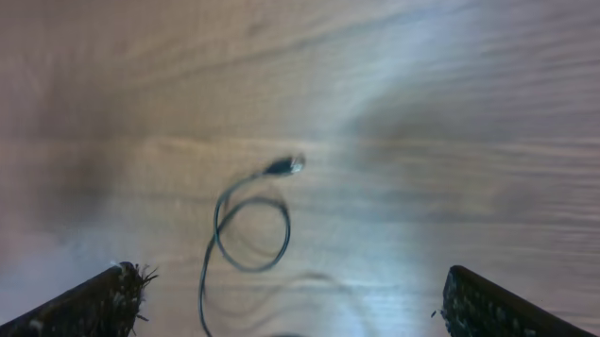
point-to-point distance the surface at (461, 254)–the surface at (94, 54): 49 centimetres.
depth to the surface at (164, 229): 42 centimetres.
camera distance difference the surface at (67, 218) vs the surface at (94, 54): 9 centimetres.
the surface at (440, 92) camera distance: 28 centimetres.
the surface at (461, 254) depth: 31 centimetres.
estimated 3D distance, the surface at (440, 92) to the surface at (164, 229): 38 centimetres.
